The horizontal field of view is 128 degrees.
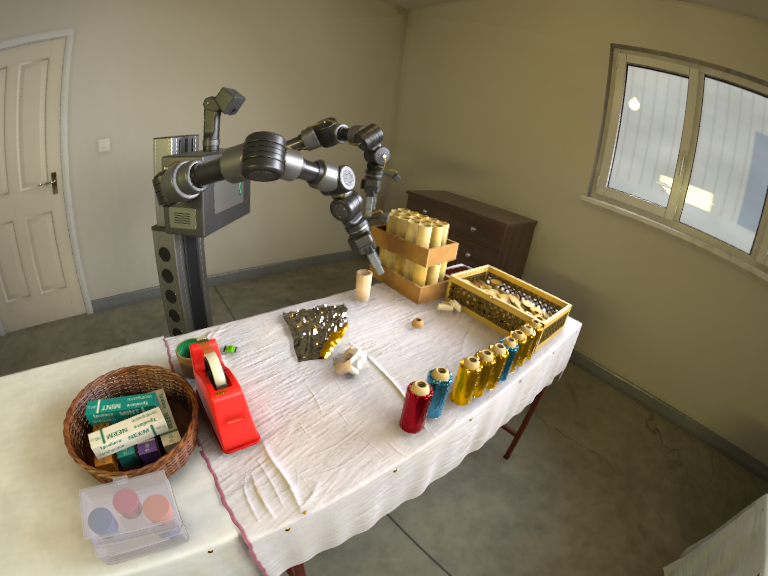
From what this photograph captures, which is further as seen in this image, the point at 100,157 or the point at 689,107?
the point at 100,157

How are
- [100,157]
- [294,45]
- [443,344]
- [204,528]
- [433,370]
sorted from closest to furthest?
[204,528], [433,370], [443,344], [100,157], [294,45]

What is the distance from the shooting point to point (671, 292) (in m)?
1.571

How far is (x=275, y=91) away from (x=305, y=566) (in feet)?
9.407

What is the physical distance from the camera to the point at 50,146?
1.340m

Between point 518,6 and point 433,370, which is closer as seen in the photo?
point 433,370

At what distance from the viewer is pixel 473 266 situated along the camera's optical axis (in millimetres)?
2222

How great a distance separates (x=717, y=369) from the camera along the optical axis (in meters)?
1.351

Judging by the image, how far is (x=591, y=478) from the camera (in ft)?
4.224

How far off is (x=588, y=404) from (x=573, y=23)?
2.504m

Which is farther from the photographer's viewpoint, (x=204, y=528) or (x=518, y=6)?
(x=518, y=6)

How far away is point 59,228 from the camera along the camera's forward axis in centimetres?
158.8

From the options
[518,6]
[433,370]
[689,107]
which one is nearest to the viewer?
[433,370]

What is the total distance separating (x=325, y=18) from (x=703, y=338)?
11.625 ft

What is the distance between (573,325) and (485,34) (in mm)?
2344

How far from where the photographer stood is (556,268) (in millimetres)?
2186

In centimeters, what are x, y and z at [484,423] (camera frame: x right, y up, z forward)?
(24.7, -33.3, 77.7)

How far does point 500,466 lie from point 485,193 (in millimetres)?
1938

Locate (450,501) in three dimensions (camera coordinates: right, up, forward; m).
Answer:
(0.272, -0.872, 1.203)

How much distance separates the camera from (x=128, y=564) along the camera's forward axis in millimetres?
278

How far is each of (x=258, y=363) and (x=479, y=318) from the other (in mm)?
672

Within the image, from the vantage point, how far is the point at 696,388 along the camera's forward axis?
4.822 feet

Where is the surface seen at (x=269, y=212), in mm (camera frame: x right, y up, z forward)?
(-942, 621, 2682)
